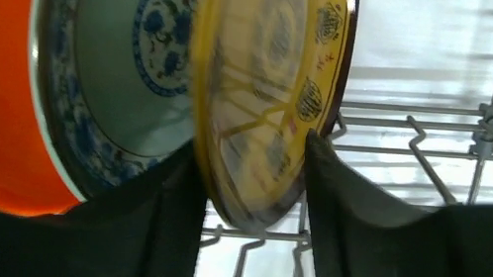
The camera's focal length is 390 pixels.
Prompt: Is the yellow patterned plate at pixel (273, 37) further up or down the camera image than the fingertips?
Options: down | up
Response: up

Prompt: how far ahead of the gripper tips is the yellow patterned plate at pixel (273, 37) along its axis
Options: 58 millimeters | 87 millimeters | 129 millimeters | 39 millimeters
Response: 39 millimeters

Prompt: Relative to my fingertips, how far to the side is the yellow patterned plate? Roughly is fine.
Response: 6 millimeters right.

